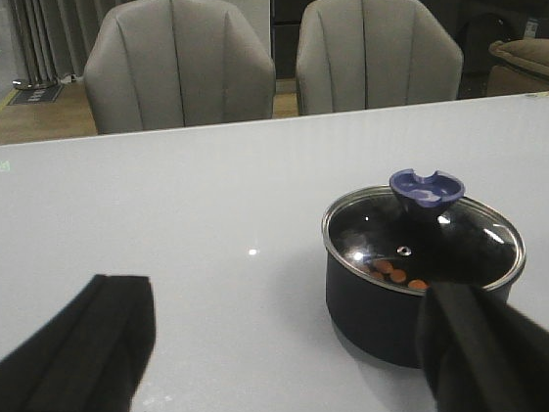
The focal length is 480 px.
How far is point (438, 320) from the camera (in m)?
0.097
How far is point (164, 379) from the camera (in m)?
0.399
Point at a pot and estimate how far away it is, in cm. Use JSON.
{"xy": [404, 236], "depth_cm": 40.1}
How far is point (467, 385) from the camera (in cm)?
8.3
